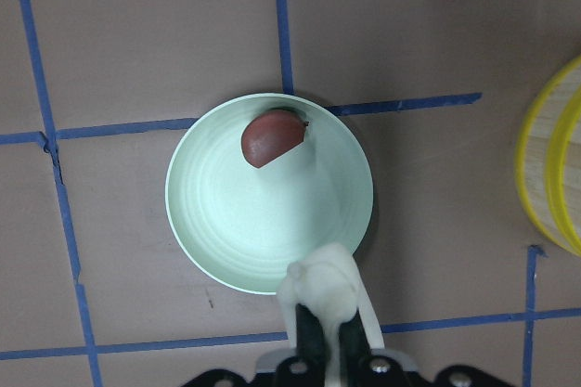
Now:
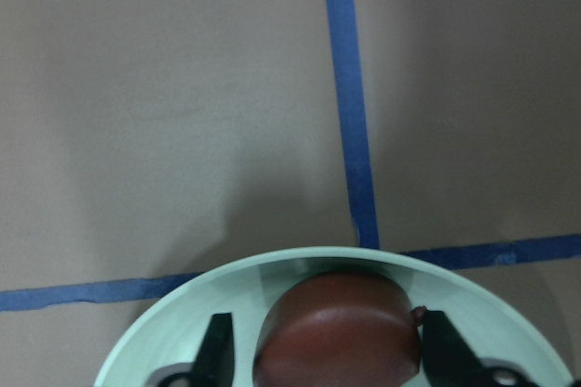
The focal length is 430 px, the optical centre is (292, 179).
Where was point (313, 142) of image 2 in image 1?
[268, 59]
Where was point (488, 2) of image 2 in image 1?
[336, 7]
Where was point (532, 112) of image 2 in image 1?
[353, 51]
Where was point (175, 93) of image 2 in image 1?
[213, 36]
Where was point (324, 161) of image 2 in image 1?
[273, 67]
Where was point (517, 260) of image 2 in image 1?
[350, 113]
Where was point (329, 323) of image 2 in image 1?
[271, 119]
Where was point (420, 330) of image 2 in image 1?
[306, 129]
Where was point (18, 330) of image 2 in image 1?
[130, 143]
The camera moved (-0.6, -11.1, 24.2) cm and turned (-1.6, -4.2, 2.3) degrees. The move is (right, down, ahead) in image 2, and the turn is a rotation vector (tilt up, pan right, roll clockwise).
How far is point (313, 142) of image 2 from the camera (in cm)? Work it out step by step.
Same point in image 1: (268, 59)
Lens distortion: small
With the camera's turn undone = (268, 59) rotated by (1.6, 4.2, -2.3) degrees = (294, 47)
Disparity in y = 47 - 142 = -95 px
Pixels from centre = 47 - 179 = -132 px
Depth = (focal length * move down - pixels from centre * move ahead) / disparity = (430 * (-11.1) - (-132) * 24.2) / (-95) = (-4773 - (-3194.4)) / (-95) = -1578.6 / (-95) = 16.6 cm
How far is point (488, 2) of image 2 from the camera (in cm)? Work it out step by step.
Same point in image 1: (336, 7)
Lens distortion: small
With the camera's turn undone = (336, 7) rotated by (1.6, 4.2, -2.3) degrees = (361, -11)
Disparity in x = 361 - 488 = -127 px
Pixels from centre = 361 - 292 = 69 px
Depth = (focal length * move right - pixels from centre * move ahead) / disparity = (430 * (-0.6) - 69 * 24.2) / (-127) = (-258 - 1669.8) / (-127) = -1927.8 / (-127) = 15.2 cm
